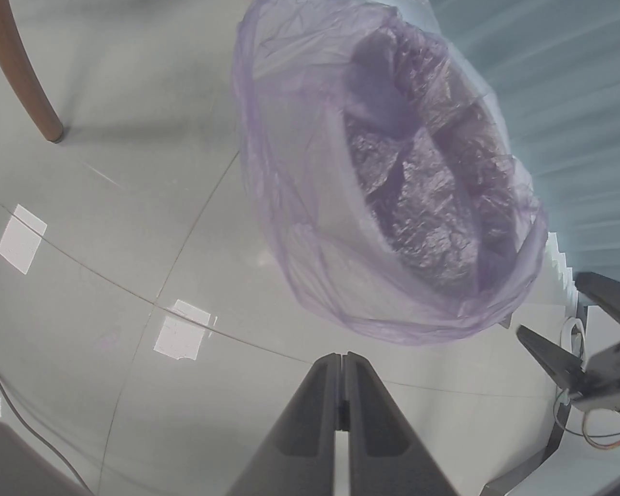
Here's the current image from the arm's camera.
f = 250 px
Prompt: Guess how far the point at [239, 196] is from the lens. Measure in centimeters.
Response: 33.2

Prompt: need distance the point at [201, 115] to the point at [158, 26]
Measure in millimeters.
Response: 186

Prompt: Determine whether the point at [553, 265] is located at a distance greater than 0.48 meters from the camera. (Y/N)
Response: Y

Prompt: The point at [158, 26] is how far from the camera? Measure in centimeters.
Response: 27.2

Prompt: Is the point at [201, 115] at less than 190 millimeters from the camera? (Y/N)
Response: N

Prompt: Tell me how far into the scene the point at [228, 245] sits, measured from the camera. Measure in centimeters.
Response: 32.3

